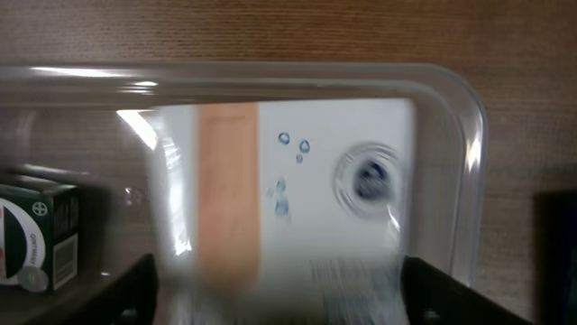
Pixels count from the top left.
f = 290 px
(1) Should the box at [39, 201] go down or up in the frame in order to reach the container at [68, 143]?
A: up
B: down
Solution: A
(2) Would translating the container at [68, 143] in the image's +x direction increase its horizontal distance from the gripper?
A: No
B: Yes
Solution: A
(3) Can you confirm whether the box at [39, 201] is to the right of the gripper?
A: No
B: Yes
Solution: A
